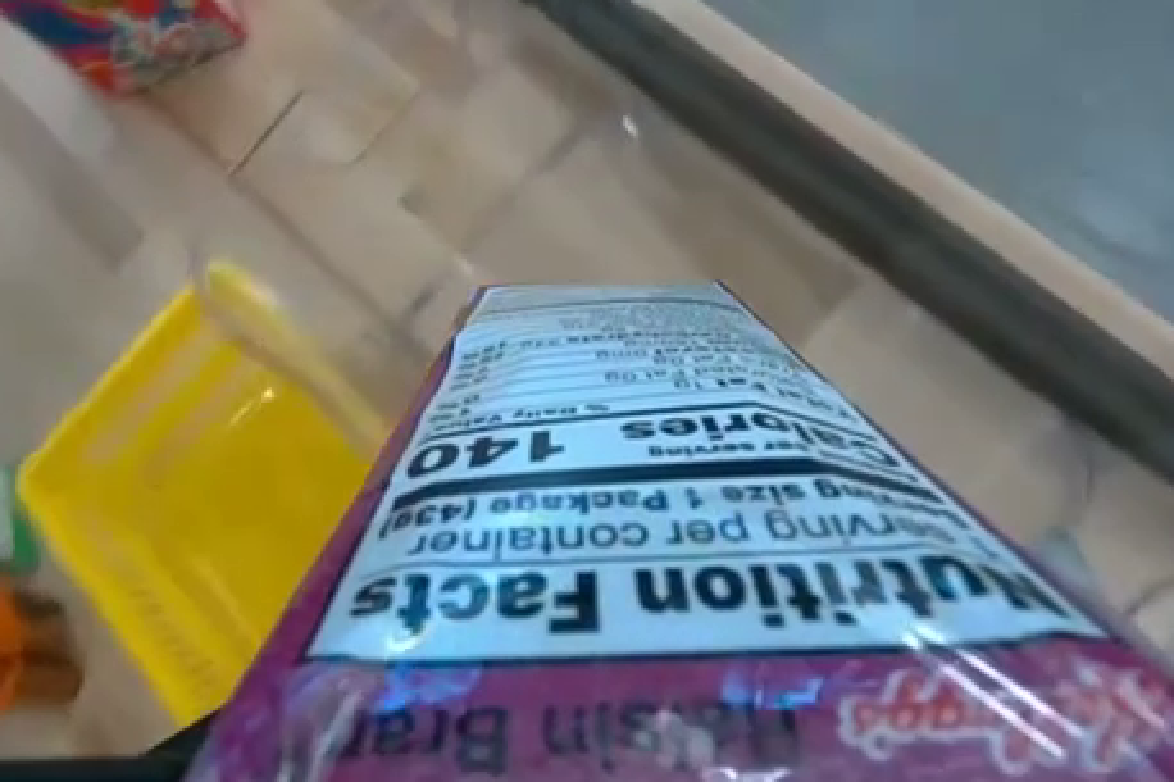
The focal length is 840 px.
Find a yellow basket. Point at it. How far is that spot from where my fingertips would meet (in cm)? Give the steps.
Where the fingertips would meet: at (625, 593), depth ≈ 10.9 cm
Yellow basket: at (193, 478), depth ≈ 34.0 cm
Forward = object depth - fingertip depth = 34.0 - 10.9 = 23.1 cm
Right of the fingertips ≈ -15.4 cm
Down from the fingertips ≈ -0.7 cm
Distance = √(forward² + right² + down²) = √(23.1² + (-15.4)² + (-0.7)²) = 27.8 cm
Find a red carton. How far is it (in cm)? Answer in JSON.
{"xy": [129, 39], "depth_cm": 35.6}
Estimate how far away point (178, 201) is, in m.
0.37
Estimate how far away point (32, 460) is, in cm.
29.8
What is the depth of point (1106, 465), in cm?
26.3
